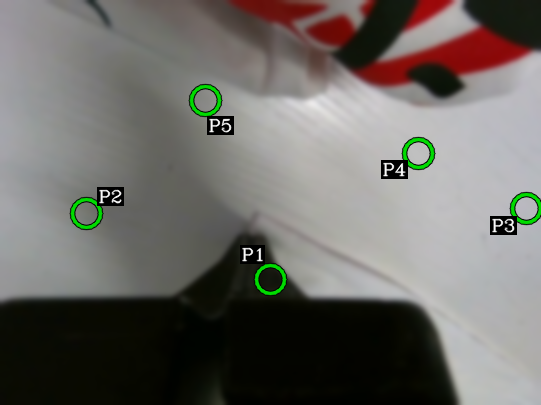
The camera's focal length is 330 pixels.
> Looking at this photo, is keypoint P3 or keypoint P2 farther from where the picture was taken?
Keypoint P3.
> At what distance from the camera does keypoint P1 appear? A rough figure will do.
~9 centimeters.
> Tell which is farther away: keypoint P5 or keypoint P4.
Keypoint P4.
